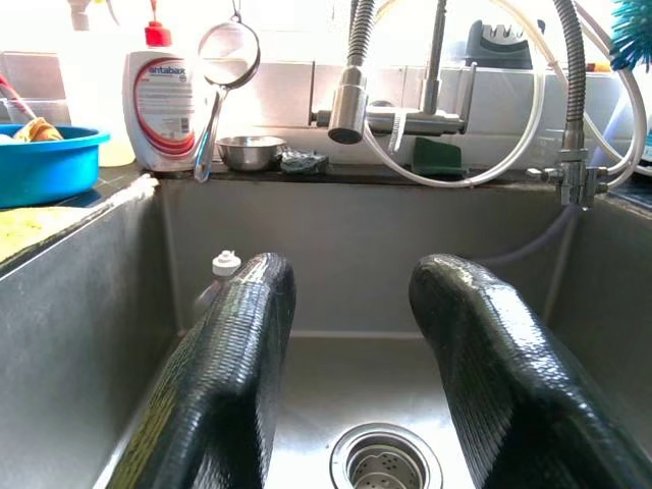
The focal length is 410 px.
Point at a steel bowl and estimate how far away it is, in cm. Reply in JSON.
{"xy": [242, 153], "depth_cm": 47.9}
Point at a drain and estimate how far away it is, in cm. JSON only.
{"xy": [377, 455], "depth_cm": 41.3}
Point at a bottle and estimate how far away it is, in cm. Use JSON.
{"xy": [161, 87], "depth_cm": 44.7}
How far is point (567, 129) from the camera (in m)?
0.370
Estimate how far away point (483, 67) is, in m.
0.508
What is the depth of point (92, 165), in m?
0.374
